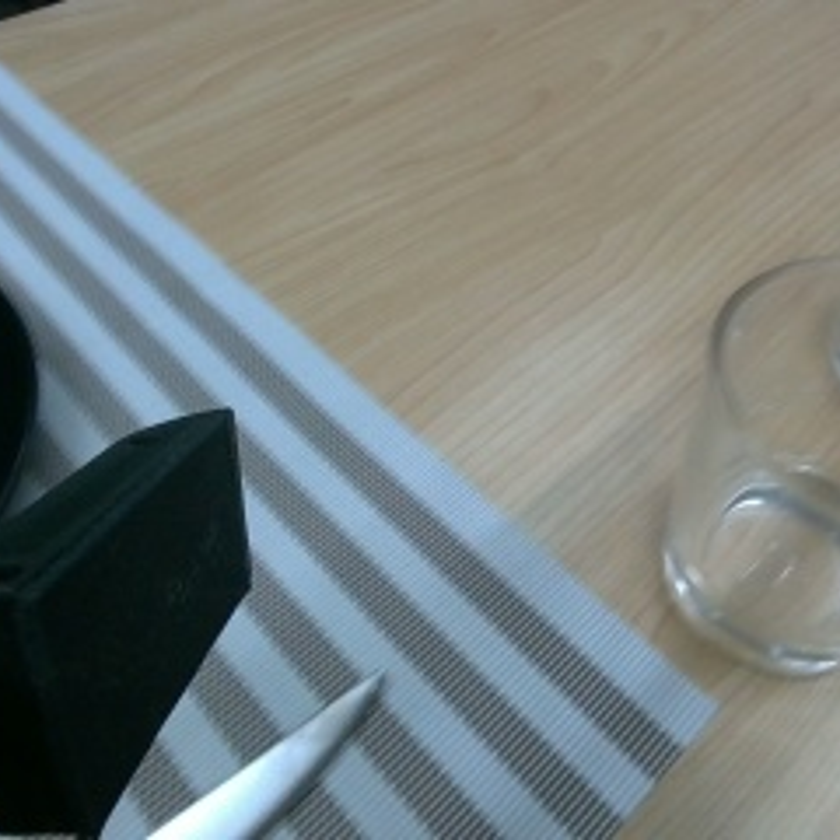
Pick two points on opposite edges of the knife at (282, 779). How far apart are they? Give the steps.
Physical size ≈ 1.4 cm
Edges: (263, 752), (298, 800)
Apparent size = √((298 − 263)² + (800 − 752)²) = 59 px
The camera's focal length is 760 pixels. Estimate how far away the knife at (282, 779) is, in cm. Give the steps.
Depth = focal length × physical size / apparent size = 760 × 1.4 / 59 = 18.0 cm
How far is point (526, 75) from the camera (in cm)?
38.4
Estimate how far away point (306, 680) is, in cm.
19.6
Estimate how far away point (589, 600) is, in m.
0.212
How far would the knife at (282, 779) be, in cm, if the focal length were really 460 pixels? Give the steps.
Depth = focal length × physical size / apparent size = 460 × 1.4 / 59 = 10.9 cm
